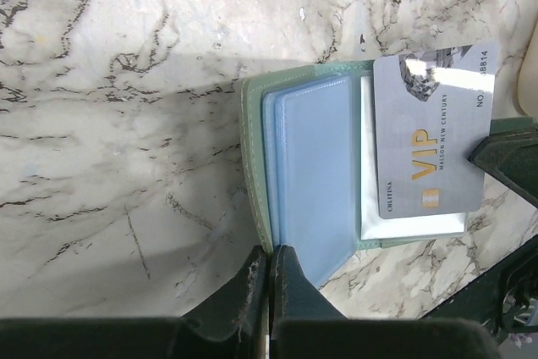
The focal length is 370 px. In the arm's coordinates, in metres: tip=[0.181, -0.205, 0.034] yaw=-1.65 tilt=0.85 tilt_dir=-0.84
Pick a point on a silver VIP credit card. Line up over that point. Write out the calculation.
Silver VIP credit card: at (434, 85)
Spot straight below the gripper: (242, 236)
Gap right in the image ≈ 0.081 m
Gap up in the image ≈ 0.066 m
Image right, in the arm's axes = (cos(yaw), sin(yaw)) = (cos(-1.65), sin(-1.65)) = (-0.079, -0.997)
Image up, in the arm's axes = (-sin(yaw), cos(yaw)) = (0.997, -0.079)
Move = gap right * image right + gap up * image up = 0.081 * (-0.079, -0.997) + 0.066 * (0.997, -0.079) = (0.059, -0.086) m
Target = tip + move = (0.181, -0.205) + (0.059, -0.086) = (0.240, -0.291) m
Distance to move = sqrt(0.059^2 + (-0.086)^2) = 0.104 m
Lined up before the move (within 0.02 m)? 0.104 >= 0.02, so no
